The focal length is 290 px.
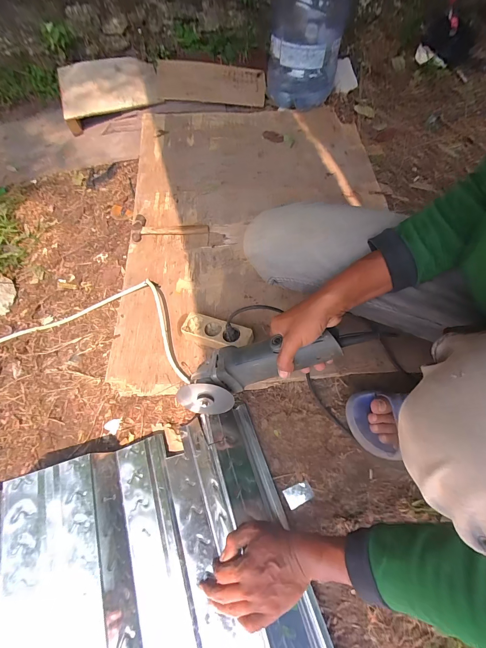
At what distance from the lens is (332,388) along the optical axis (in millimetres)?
586

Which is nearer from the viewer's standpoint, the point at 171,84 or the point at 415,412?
the point at 415,412

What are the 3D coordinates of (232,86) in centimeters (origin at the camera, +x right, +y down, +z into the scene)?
(-4.0, -92.0, 113.1)

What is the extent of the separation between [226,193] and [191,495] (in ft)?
2.779

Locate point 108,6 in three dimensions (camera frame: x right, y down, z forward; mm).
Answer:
(-466, -1101, 1011)

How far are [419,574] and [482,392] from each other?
9.38 inches

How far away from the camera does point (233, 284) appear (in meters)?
0.744

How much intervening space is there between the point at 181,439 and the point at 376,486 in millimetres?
360

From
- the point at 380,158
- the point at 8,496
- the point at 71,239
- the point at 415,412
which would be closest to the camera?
the point at 415,412

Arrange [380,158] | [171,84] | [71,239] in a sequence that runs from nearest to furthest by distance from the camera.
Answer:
[71,239] → [380,158] → [171,84]

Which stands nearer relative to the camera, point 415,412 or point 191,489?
point 415,412

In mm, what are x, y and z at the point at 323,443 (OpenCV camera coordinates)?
(149, 221, 539)

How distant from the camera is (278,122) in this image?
1.070 meters

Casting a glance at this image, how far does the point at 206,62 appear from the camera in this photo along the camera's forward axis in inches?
43.63

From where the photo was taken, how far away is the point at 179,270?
31.06 inches

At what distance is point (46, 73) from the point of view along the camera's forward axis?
1125mm

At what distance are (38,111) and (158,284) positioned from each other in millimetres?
1087

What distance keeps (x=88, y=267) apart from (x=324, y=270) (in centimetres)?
68.2

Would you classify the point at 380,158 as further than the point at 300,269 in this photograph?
Yes

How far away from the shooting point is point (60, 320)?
74.3 cm

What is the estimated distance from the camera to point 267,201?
91.9cm

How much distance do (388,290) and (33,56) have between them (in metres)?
1.527

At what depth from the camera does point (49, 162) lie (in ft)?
3.556
